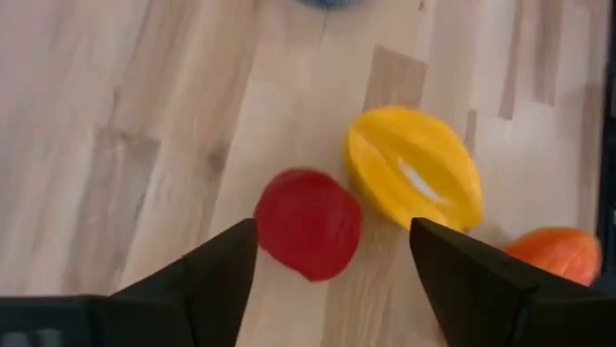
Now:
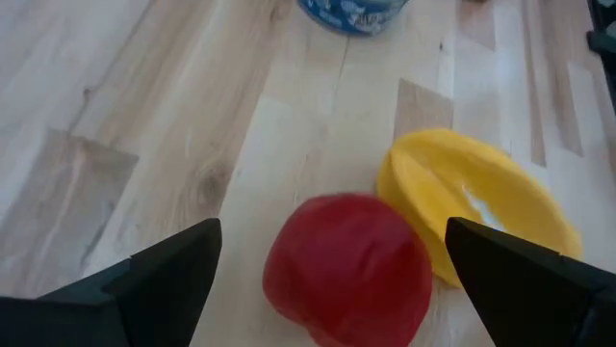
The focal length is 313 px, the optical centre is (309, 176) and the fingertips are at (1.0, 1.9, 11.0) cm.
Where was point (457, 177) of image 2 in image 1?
[397, 154]
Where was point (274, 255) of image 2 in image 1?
[254, 217]
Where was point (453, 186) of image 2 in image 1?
[393, 160]
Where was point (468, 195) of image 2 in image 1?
[403, 167]
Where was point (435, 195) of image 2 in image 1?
[378, 167]
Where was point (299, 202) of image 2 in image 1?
[275, 174]
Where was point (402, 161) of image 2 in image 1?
[355, 140]
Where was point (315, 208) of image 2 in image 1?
[283, 182]
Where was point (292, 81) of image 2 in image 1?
[275, 60]
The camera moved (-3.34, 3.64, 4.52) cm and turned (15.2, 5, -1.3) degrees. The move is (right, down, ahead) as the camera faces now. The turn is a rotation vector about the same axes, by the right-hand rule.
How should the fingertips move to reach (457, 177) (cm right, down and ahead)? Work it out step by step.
Same point in image 1: (397, 154)
Lens distortion: small
Without the rotation = (397, 154) rotated by (-15.2, -5, 1.3) degrees = (369, 239)
Disparity in x = 369 - 457 = -88 px
Pixels from centre = 369 - 309 = 60 px
Depth = (focal length * move right - pixels from centre * move ahead) / disparity = (313 * (-3.34) - 60 * 4.52) / (-88) = (-1045.42 - 271.2) / (-88) = -1316.62 / (-88) = 15.0 cm
Right of the camera = (x - centre x) * depth / focal length = (457 - 309) * 15.0 / 313 = 7.1 cm
Down from the camera = (y - centre y) * depth / focal length = (177 - 176) * 15.0 / 313 = 0.0 cm
Offset = (right, down, depth) - fingertips = (7.1, 0.0, 15.0) - (1.0, 1.9, 11.0) = (6.1, -1.9, 4.0) cm
Would closing now pinch that exact spot? no
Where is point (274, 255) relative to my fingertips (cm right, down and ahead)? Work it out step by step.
Same point in image 1: (254, 217)
Lens distortion: small
Without the rotation = (254, 217) rotated by (-15.2, -5, 1.3) degrees = (218, 307)
Disparity in x = 218 - 274 = -56 px
Pixels from centre = 218 - 309 = -91 px
Depth = (focal length * move right - pixels from centre * move ahead) / disparity = (313 * (-3.34) - (-91) * 4.52) / (-56) = (-1045.42 - (-411.32)) / (-56) = -634.1 / (-56) = 11.3 cm
Right of the camera = (x - centre x) * depth / focal length = (274 - 309) * 11.3 / 313 = -1.3 cm
Down from the camera = (y - centre y) * depth / focal length = (255 - 176) * 11.3 / 313 = 2.9 cm
Offset = (right, down, depth) - fingertips = (-1.3, 2.9, 11.3) - (1.0, 1.9, 11.0) = (-2.3, 1.0, 0.3) cm
Would closing now pinch that exact spot? maybe
